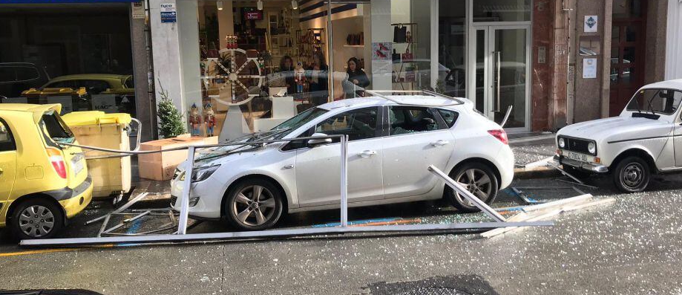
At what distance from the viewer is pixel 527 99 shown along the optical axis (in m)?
15.8

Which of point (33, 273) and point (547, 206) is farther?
point (547, 206)

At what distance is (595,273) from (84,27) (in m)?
11.2

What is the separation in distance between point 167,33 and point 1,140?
6178 millimetres

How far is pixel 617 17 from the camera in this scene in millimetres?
15921

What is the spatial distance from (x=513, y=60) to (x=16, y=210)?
1123 cm

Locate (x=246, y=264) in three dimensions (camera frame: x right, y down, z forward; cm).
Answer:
(-94, 117, 698)

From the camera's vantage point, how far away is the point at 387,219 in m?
8.79

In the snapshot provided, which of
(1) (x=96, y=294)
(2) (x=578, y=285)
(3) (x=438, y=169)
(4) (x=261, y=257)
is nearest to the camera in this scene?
(1) (x=96, y=294)

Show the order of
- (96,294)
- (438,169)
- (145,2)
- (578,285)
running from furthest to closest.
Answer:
(145,2) → (438,169) → (578,285) → (96,294)

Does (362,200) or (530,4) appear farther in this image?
(530,4)

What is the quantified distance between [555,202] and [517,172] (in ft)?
8.58

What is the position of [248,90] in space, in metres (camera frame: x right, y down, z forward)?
(-1.94, -1.20, 14.72)

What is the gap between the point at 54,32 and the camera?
13995 millimetres

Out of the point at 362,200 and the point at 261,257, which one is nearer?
the point at 261,257

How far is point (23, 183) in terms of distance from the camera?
7.83 meters

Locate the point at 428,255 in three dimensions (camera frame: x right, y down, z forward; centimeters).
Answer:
(89, 109, 709)

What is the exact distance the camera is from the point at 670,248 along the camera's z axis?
7060 millimetres

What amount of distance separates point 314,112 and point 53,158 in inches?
125

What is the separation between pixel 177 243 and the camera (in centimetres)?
779

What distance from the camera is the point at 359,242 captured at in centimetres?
766

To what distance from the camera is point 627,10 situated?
15979 mm

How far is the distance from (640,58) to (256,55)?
890cm
